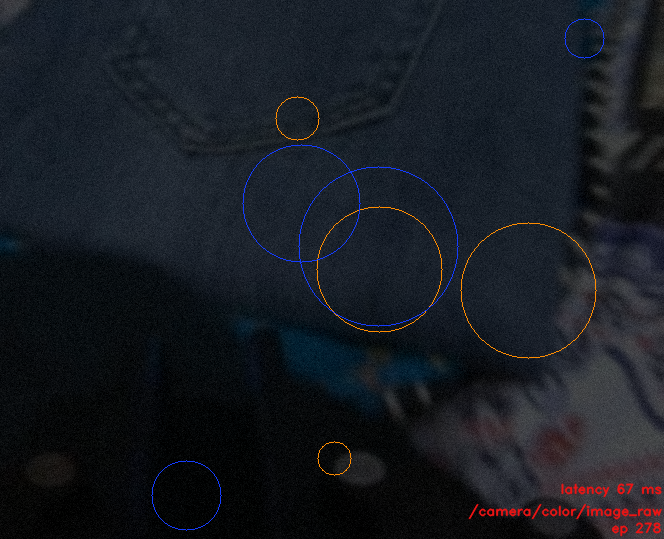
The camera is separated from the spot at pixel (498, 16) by 7.3 inches.
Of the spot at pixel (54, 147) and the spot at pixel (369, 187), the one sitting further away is the spot at pixel (54, 147).
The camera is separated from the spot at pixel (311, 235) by 6.1 inches.
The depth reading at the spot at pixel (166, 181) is 6.8 inches.
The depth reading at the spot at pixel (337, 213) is 6.2 inches.
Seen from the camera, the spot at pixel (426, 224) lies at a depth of 5.9 inches.
